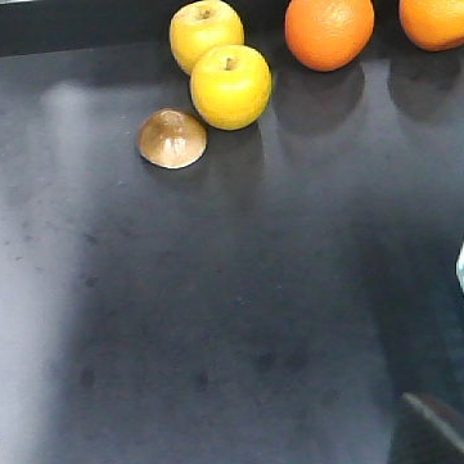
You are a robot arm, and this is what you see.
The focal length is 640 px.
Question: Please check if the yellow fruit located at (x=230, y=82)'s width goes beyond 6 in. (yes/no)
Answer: No

